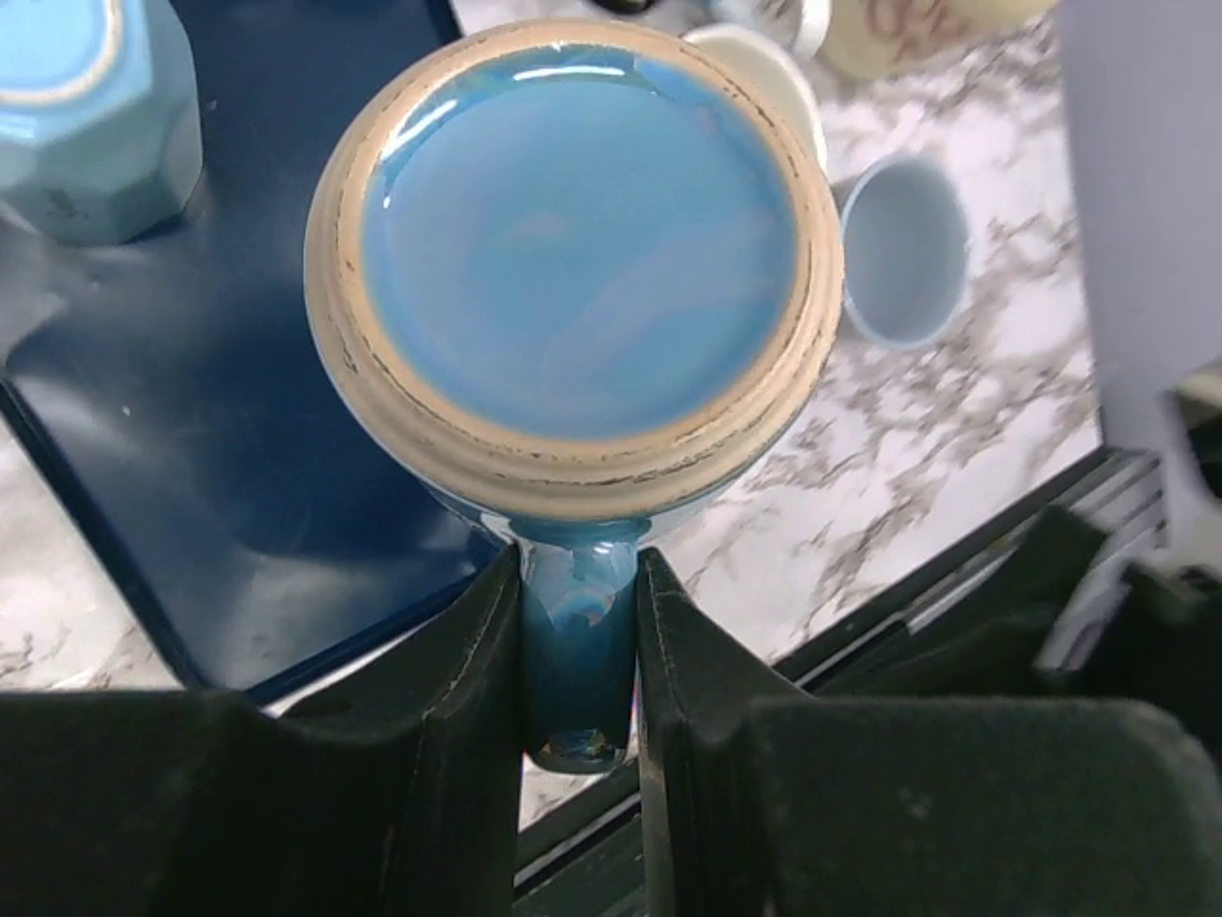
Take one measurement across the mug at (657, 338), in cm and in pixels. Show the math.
True span ≈ 6.3 cm
Opposite edges: (409, 469), (839, 243)
Span in the image = √((839 − 409)² + (469 − 243)²) = 486 px
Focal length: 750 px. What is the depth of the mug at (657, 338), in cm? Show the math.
Depth = focal length × true span ÷ span in the image = 750 × 6.3 ÷ 486 = 9.7 cm
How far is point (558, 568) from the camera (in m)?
0.110
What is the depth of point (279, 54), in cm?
29.1
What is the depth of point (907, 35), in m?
0.366
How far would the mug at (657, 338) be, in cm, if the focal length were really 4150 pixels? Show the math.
Depth = focal length × true span ÷ span in the image = 4150 × 6.3 ÷ 486 = 53.8 cm
